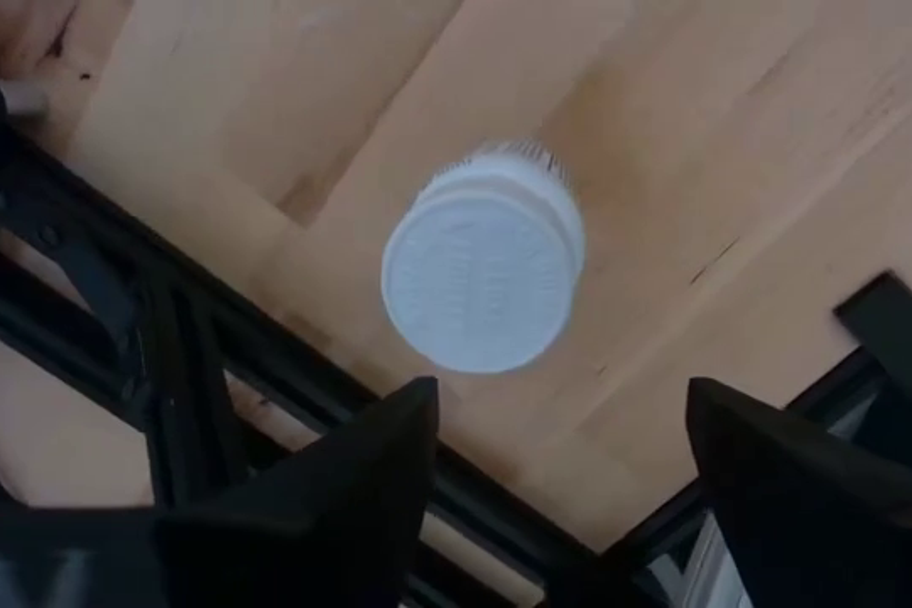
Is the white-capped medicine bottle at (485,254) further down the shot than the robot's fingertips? No.
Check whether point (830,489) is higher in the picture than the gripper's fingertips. No.
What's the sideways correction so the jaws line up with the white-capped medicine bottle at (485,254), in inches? It comes to 0.7 in left.
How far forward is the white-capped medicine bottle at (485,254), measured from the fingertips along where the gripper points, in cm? Roughly 2.7 cm ahead of the tips.
